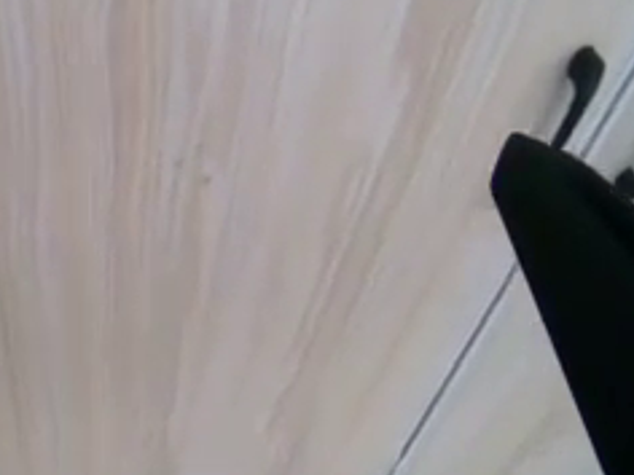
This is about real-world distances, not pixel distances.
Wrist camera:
The distance of the point at column 372, row 97 from the point at column 22, row 68 is about 20.8 cm.
Ranking the point at column 1, row 151 and the point at column 28, row 377 by depth, the farther comes out as the point at column 28, row 377.
The range from the camera to the point at column 278, row 406 is 85.0 cm.
In this photo, of the point at column 22, row 68 and the point at column 372, row 97, the more distant one is the point at column 372, row 97.
The distance of the point at column 377, row 242 from the point at column 278, row 406 is about 24.9 cm.
